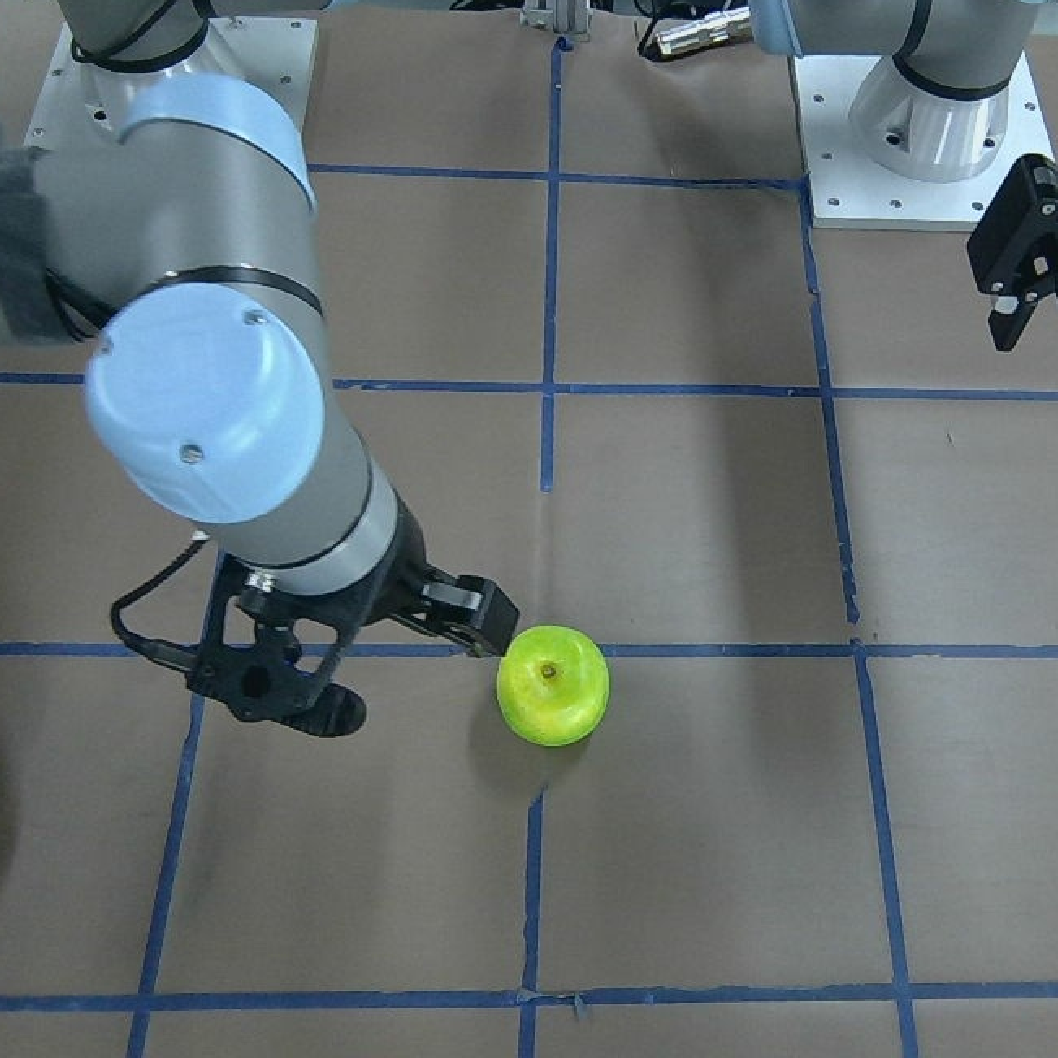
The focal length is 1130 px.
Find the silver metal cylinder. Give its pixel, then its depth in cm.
(712, 28), 117.9 cm
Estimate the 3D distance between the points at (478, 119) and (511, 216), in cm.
13.7
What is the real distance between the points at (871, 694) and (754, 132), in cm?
59.1
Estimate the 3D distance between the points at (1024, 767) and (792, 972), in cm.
22.9
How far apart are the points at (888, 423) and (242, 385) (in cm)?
68.0
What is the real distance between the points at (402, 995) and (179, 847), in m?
0.18
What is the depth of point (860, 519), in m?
0.92
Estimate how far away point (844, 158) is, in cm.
110.0
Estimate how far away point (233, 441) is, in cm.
39.0
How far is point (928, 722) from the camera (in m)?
0.84
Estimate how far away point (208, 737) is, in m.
0.81
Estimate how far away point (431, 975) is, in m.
0.74
